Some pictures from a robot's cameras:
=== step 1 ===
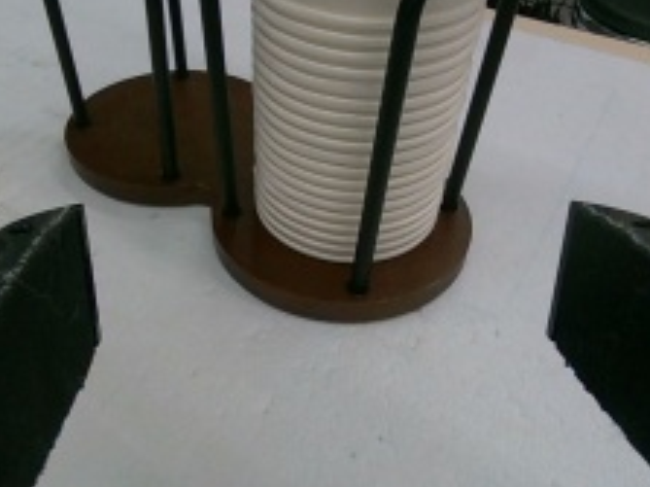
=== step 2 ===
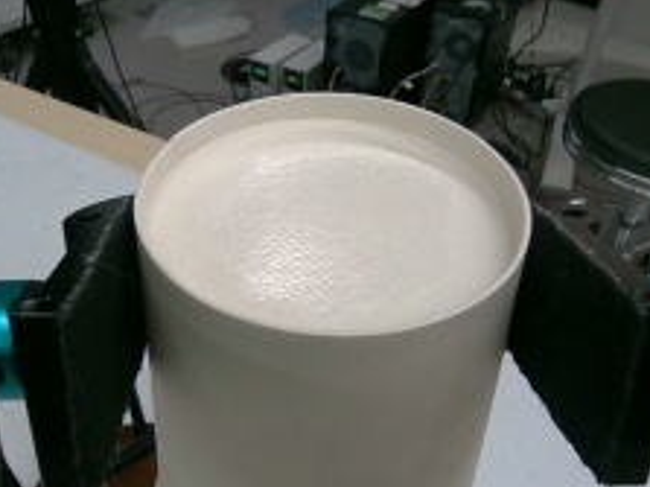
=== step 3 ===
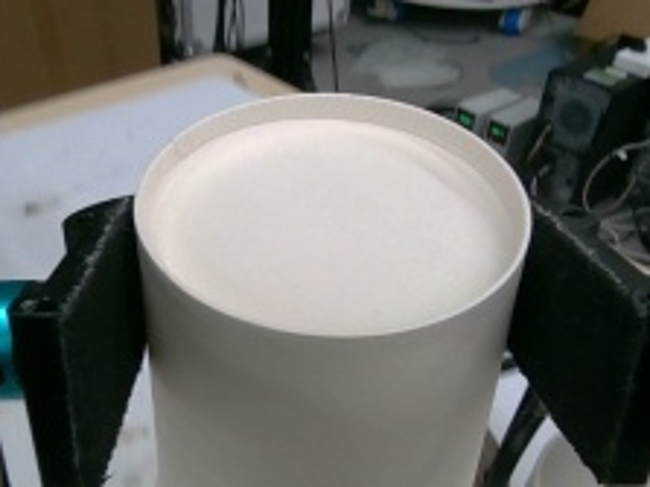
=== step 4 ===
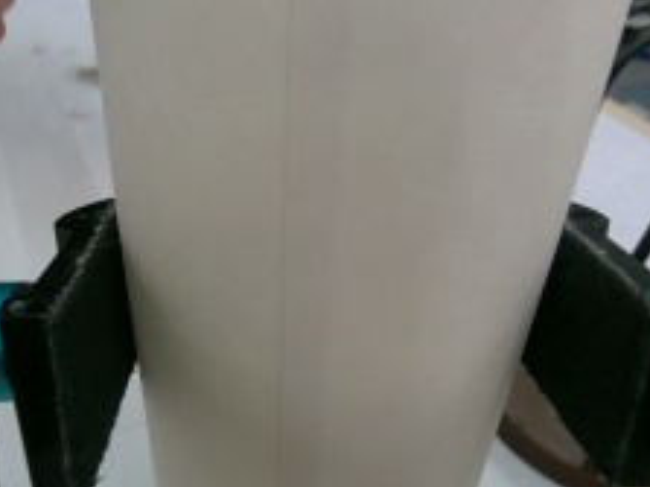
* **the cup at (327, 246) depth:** 73 millimeters
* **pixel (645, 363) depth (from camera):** 78 millimeters
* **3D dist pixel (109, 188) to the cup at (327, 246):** 262 millimeters
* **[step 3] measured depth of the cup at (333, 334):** 76 millimeters
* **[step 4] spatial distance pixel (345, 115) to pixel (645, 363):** 47 millimeters
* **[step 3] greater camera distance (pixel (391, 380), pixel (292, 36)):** Pixel (292, 36)
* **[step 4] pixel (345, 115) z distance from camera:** 66 millimeters
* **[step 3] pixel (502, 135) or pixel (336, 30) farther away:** Pixel (336, 30)
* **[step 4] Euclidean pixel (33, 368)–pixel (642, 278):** 77 millimeters
